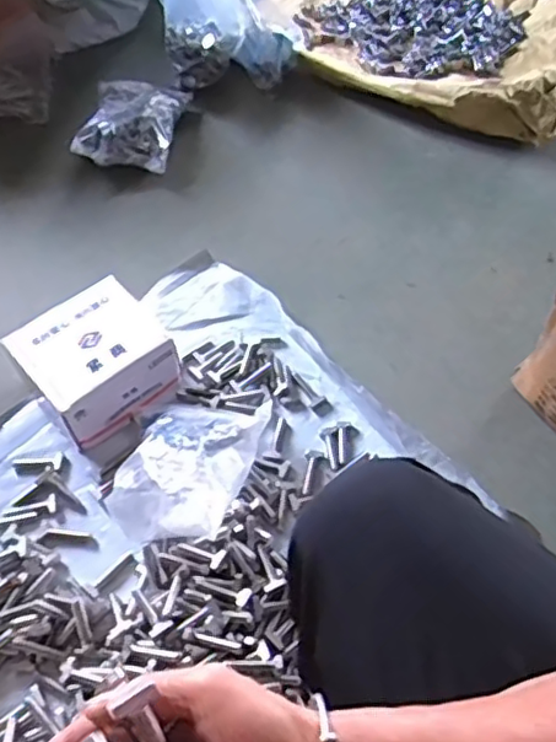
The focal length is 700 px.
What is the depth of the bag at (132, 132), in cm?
111.8
